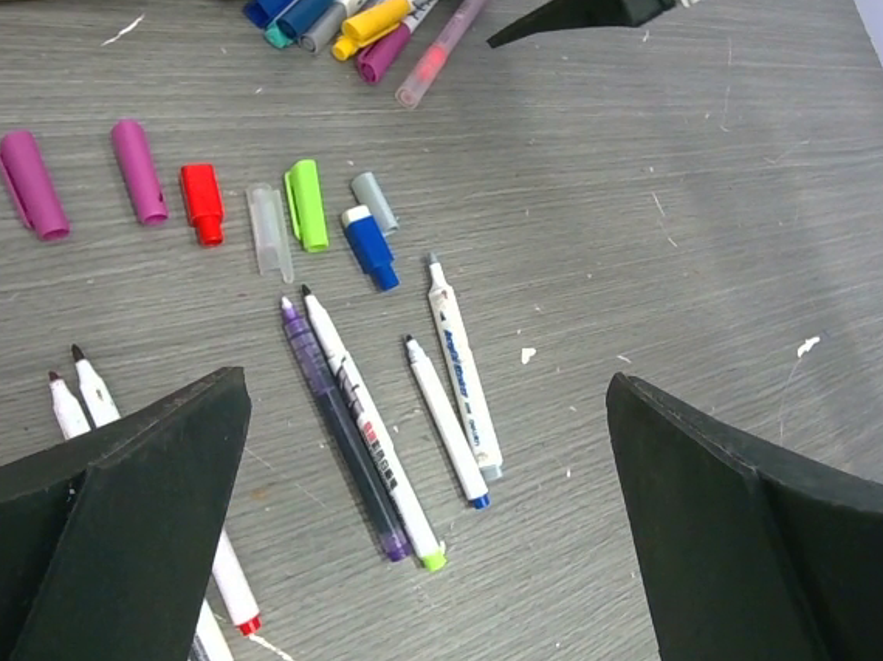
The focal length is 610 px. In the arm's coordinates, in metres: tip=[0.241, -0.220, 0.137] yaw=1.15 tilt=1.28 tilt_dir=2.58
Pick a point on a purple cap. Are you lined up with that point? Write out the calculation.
Purple cap: pixel (20, 160)
Where the gripper would land, going straight down: (301, 450)
Error right in the image: about -0.120 m
Error up in the image: about 0.096 m
Image right, in the arm's axes = (cos(yaw), sin(yaw)) = (cos(1.15), sin(1.15)) = (0.408, 0.913)
Image up, in the arm's axes = (-sin(yaw), cos(yaw)) = (-0.913, 0.408)
Move = error right * image right + error up * image up = -0.120 * (0.408, 0.913) + 0.096 * (-0.913, 0.408) = (-0.137, -0.070) m
New position = tip + move = (0.241, -0.220) + (-0.137, -0.070) = (0.104, -0.290) m
Distance to move = sqrt((-0.137)^2 + (-0.070)^2) = 0.154 m
Lined up (within 0.02 m)? 0.154 >= 0.02, so no
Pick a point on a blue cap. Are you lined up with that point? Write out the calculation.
Blue cap: pixel (367, 243)
Where the gripper would land, going straight down: (301, 450)
Error right in the image: about 0.019 m
Error up in the image: about 0.093 m
Image right, in the arm's axes = (cos(yaw), sin(yaw)) = (cos(1.15), sin(1.15)) = (0.408, 0.913)
Image up, in the arm's axes = (-sin(yaw), cos(yaw)) = (-0.913, 0.408)
Move = error right * image right + error up * image up = 0.019 * (0.408, 0.913) + 0.093 * (-0.913, 0.408) = (-0.077, 0.055) m
New position = tip + move = (0.241, -0.220) + (-0.077, 0.055) = (0.164, -0.165) m
Distance to move = sqrt((-0.077)^2 + 0.055^2) = 0.095 m
Lined up (within 0.02 m)? 0.095 >= 0.02, so no
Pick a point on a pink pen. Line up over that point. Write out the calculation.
Pink pen: pixel (429, 65)
Where the gripper would land, going straight down: (301, 450)
Error right in the image: about 0.046 m
Error up in the image: about 0.203 m
Image right, in the arm's axes = (cos(yaw), sin(yaw)) = (cos(1.15), sin(1.15)) = (0.408, 0.913)
Image up, in the arm's axes = (-sin(yaw), cos(yaw)) = (-0.913, 0.408)
Move = error right * image right + error up * image up = 0.046 * (0.408, 0.913) + 0.203 * (-0.913, 0.408) = (-0.167, 0.125) m
New position = tip + move = (0.241, -0.220) + (-0.167, 0.125) = (0.074, -0.095) m
Distance to move = sqrt((-0.167)^2 + 0.125^2) = 0.209 m
Lined up before moving (within 0.02 m)? 0.209 >= 0.02, so no
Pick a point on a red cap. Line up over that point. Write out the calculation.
Red cap: pixel (203, 198)
Where the gripper would land, going straight down: (301, 450)
Error right in the image: about -0.054 m
Error up in the image: about 0.096 m
Image right, in the arm's axes = (cos(yaw), sin(yaw)) = (cos(1.15), sin(1.15)) = (0.408, 0.913)
Image up, in the arm's axes = (-sin(yaw), cos(yaw)) = (-0.913, 0.408)
Move = error right * image right + error up * image up = -0.054 * (0.408, 0.913) + 0.096 * (-0.913, 0.408) = (-0.110, -0.010) m
New position = tip + move = (0.241, -0.220) + (-0.110, -0.010) = (0.131, -0.230) m
Distance to move = sqrt((-0.110)^2 + (-0.010)^2) = 0.110 m
Lined up before moving (within 0.02 m)? 0.110 >= 0.02, so no
